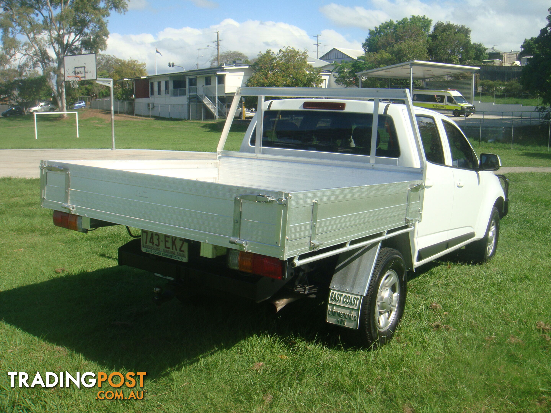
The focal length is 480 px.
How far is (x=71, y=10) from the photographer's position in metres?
51.6

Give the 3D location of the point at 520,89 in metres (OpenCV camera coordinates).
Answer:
(28.03, -13.44, 55.34)

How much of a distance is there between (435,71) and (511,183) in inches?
150

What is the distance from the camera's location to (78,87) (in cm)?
6619

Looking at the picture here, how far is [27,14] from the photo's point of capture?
51781 mm

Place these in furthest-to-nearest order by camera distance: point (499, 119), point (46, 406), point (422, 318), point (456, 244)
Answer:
point (499, 119) → point (456, 244) → point (422, 318) → point (46, 406)

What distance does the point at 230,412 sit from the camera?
2.87 meters

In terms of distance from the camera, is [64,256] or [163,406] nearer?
[163,406]

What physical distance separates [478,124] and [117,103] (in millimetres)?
44892

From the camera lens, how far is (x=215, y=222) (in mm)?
2803

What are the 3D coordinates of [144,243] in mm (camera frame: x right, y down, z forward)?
(-967, 271, 3574)

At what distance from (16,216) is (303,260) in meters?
6.61

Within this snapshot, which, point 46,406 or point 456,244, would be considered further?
point 456,244

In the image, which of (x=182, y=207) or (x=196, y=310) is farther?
(x=196, y=310)

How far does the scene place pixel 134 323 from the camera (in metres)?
4.05

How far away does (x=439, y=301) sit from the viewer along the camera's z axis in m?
4.69

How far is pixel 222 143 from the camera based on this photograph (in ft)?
17.6

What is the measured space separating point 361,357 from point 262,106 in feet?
9.56

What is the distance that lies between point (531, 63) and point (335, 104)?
87.8 feet

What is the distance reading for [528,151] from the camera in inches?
950

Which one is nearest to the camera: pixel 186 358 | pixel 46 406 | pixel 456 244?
pixel 46 406

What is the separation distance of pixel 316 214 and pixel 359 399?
1.21 meters

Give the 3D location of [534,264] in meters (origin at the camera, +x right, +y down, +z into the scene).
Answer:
(3.12, 0.71, 5.83)
